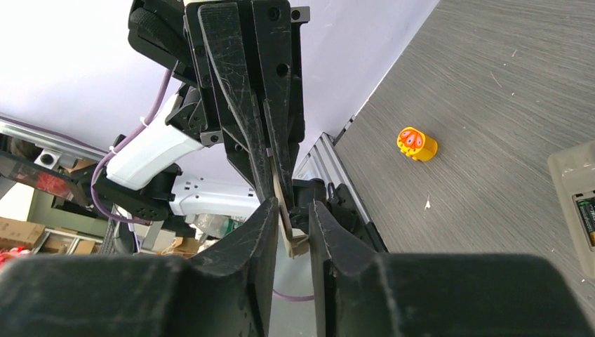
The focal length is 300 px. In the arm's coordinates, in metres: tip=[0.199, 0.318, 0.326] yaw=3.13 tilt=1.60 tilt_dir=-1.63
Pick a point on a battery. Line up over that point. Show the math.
Battery: at (581, 203)
Going straight down, the gripper lands at: (572, 319)
Error right in the picture ~ 0.065 m
Error up in the picture ~ 0.084 m
Picture right, in the arm's axes = (cos(yaw), sin(yaw)) = (cos(3.13), sin(3.13)) = (-1.000, 0.012)
Picture up, in the arm's axes = (-sin(yaw), cos(yaw)) = (-0.012, -1.000)
Move = error right * picture right + error up * picture up = 0.065 * (-1.000, 0.012) + 0.084 * (-0.012, -1.000) = (-0.066, -0.083) m
New position = tip + move = (0.199, 0.318) + (-0.066, -0.083) = (0.133, 0.235) m
Length of the move = sqrt((-0.066)**2 + (-0.083)**2) = 0.106 m
Lined up already (within 0.02 m)? 0.106 >= 0.02, so no
